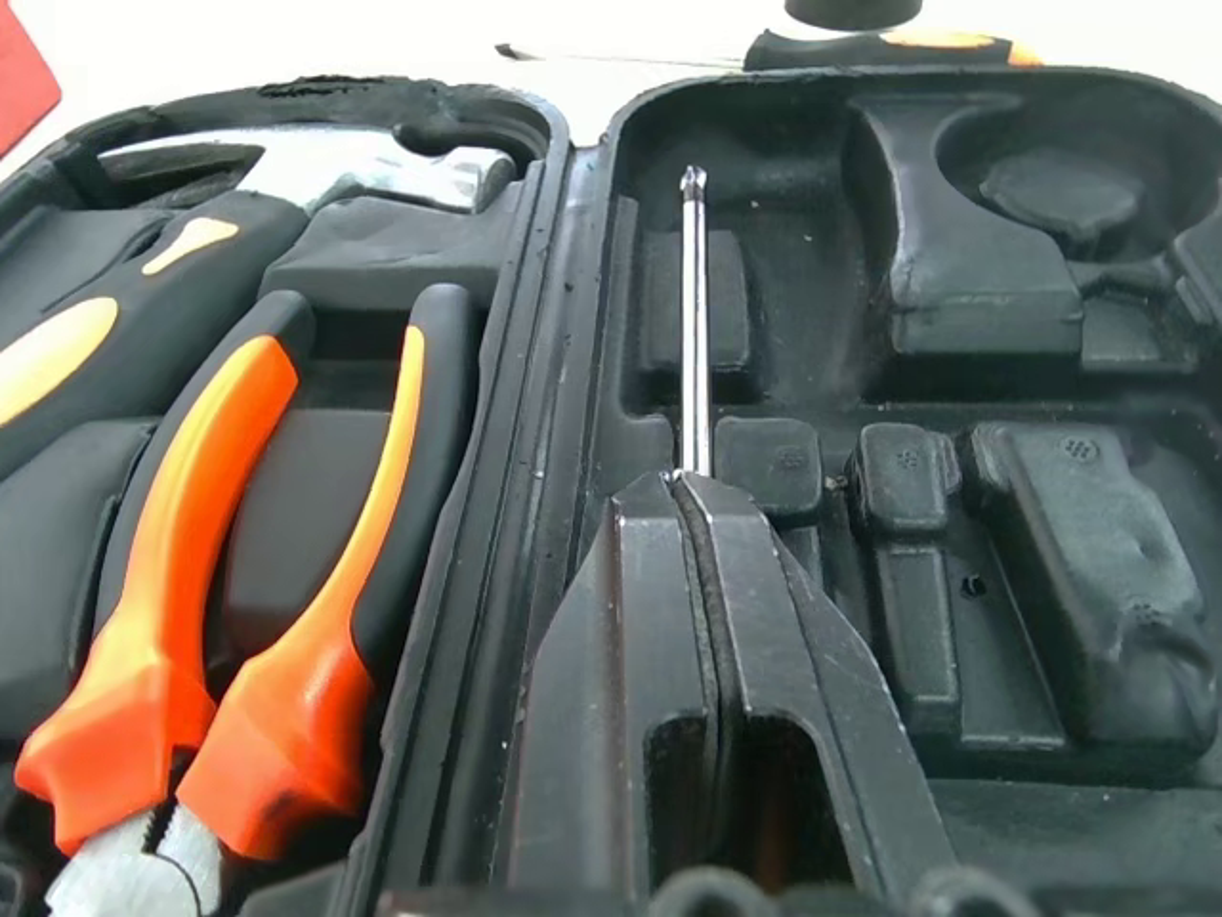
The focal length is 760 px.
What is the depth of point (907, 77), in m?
0.18
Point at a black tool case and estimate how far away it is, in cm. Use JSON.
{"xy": [825, 696], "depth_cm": 6.0}
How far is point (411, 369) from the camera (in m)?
0.13
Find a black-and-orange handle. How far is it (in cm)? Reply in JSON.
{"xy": [100, 759], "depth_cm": 9.3}
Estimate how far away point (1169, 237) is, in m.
0.16
